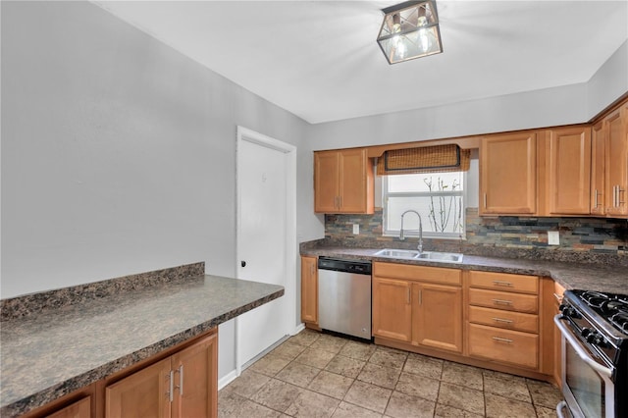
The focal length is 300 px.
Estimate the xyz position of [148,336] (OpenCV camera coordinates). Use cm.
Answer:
(-59, 46, 108)

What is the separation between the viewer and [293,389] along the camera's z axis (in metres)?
2.31

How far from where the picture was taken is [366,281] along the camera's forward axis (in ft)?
9.90

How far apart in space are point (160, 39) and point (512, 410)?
11.0ft

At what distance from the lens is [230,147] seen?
2396mm

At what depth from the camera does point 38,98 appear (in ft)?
4.35

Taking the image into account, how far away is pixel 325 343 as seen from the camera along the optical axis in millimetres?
3068

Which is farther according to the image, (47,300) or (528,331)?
(528,331)

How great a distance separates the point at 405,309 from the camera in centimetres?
285

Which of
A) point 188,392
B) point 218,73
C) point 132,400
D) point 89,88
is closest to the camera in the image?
point 132,400

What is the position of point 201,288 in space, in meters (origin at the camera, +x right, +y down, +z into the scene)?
(-0.65, 0.46, 1.73)

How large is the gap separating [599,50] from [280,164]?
102 inches

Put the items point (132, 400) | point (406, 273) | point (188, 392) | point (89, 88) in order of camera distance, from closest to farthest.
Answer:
1. point (132, 400)
2. point (188, 392)
3. point (89, 88)
4. point (406, 273)

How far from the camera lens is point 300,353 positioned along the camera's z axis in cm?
287

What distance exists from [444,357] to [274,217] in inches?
82.3

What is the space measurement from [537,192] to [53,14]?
344 cm

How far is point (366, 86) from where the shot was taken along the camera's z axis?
8.30 feet

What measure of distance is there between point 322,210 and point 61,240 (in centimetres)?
254

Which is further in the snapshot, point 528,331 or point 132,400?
point 528,331

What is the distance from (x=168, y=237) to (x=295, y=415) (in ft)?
4.77

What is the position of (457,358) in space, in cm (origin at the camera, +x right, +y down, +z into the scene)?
(130, 135, 270)

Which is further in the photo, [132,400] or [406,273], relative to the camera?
[406,273]

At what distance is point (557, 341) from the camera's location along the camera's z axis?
2.21 m
